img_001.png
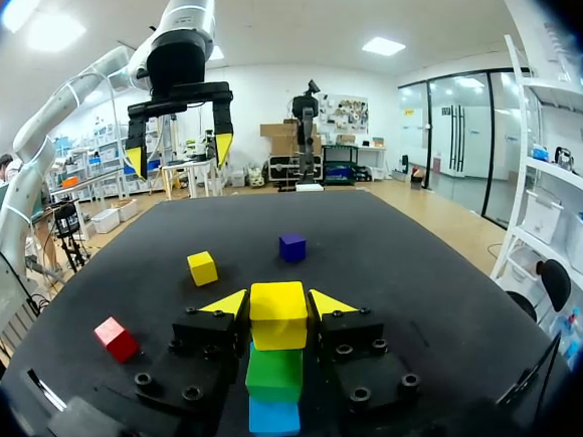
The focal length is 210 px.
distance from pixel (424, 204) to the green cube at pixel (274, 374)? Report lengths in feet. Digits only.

11.4

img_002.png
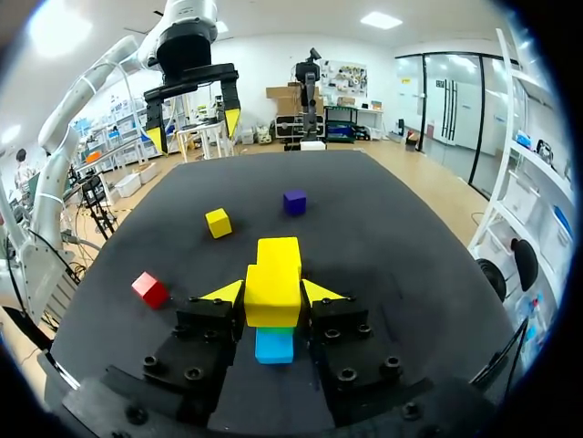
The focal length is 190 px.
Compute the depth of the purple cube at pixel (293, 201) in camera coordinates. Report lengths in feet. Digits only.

1.0

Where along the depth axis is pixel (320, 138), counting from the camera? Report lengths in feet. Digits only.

11.7

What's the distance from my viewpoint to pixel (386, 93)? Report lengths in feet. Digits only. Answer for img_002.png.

11.5

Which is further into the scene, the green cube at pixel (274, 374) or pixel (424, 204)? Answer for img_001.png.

pixel (424, 204)

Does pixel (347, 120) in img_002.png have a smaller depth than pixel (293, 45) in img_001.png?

No

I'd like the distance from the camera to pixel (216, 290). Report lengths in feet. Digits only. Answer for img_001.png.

0.8

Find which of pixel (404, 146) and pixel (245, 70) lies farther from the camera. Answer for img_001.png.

pixel (404, 146)

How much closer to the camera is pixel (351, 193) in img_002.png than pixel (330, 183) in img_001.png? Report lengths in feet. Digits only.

11.7

